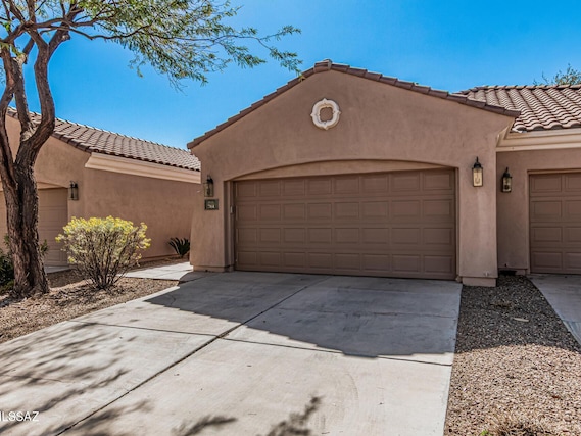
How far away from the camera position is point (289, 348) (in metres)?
4.41

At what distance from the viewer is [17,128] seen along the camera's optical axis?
38.6 feet

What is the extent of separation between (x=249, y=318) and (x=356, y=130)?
193 inches

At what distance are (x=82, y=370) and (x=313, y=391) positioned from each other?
2.33 meters

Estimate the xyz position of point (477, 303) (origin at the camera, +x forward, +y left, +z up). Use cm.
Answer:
(637, -296, -136)

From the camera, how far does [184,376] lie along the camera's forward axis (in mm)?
3723

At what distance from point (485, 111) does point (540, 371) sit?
5383 millimetres

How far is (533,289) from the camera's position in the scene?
7340 millimetres

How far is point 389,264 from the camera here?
867 centimetres

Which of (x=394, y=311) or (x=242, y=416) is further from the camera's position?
(x=394, y=311)

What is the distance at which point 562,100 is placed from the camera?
34.8 ft

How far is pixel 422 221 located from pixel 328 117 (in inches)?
119

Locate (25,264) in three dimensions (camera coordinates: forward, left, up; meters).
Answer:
(7.21, 4.94, -0.87)

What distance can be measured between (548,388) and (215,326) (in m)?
3.67

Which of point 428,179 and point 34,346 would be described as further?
point 428,179

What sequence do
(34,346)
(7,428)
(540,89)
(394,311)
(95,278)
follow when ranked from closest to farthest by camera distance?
(7,428), (34,346), (394,311), (95,278), (540,89)

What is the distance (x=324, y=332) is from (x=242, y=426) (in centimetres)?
223

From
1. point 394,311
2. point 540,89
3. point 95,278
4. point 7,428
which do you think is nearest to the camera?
point 7,428

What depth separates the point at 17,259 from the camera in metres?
7.20

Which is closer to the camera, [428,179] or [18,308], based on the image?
[18,308]

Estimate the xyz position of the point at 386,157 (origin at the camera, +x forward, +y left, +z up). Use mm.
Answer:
(8398, -2014, 1270)

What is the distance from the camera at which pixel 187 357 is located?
13.7 feet

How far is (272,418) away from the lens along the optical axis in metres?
2.98
